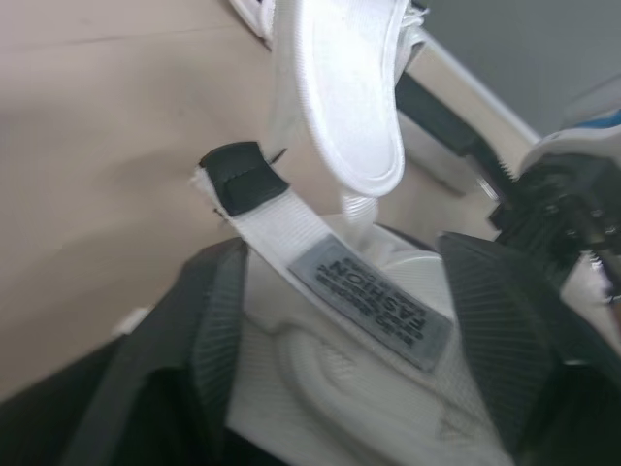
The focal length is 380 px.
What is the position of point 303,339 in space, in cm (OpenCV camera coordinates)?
(-0.2, 2.4, 8.6)

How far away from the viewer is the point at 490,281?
0.074m

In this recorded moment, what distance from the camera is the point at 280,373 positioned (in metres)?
0.084

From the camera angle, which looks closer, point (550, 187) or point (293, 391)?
point (293, 391)

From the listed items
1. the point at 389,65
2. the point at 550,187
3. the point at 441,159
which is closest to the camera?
the point at 389,65

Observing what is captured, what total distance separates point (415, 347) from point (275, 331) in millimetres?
32

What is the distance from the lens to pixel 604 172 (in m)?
0.168

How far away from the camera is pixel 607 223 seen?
16.7 centimetres

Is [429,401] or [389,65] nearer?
[429,401]

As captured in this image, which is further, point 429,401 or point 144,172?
point 144,172

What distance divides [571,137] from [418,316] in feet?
0.522

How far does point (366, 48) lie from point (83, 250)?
0.113 metres

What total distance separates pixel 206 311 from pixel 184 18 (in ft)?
0.807

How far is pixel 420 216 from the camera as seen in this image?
0.270m

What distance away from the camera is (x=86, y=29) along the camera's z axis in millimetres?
188

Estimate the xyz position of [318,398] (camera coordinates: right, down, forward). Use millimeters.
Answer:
(2, 35, 79)

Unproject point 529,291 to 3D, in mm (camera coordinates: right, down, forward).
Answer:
(39, 11, 69)

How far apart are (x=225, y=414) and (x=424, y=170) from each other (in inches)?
10.82

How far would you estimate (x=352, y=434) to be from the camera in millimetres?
77

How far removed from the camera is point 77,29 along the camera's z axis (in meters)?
0.184

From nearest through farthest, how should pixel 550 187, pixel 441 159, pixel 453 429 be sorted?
pixel 453 429
pixel 550 187
pixel 441 159

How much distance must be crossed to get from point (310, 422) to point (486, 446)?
0.036m

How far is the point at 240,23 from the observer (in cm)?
29.3
